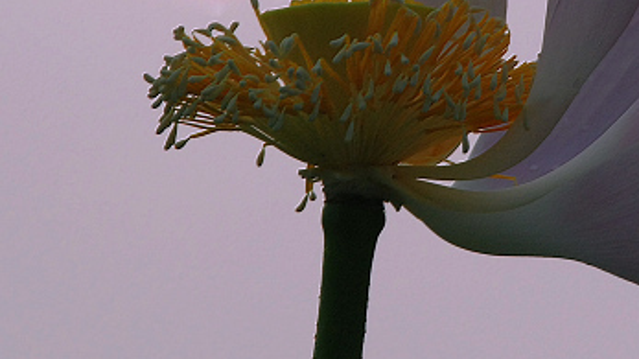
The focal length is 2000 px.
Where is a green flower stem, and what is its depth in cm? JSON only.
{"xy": [336, 358], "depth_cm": 32.3}
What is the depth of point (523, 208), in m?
0.35
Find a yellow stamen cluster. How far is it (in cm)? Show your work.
Position in the image: (348, 81)
Edge pixels: (150, 89), (533, 74)
Apparent span = √((533 - 150)² + (89 - 74)²) = 383 px
True span ≈ 7.1 cm
Depth = focal length · true span / apparent span = 2000 · 7.1 / 383 = 37.1 cm
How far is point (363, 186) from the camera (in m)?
0.36
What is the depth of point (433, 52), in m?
0.38
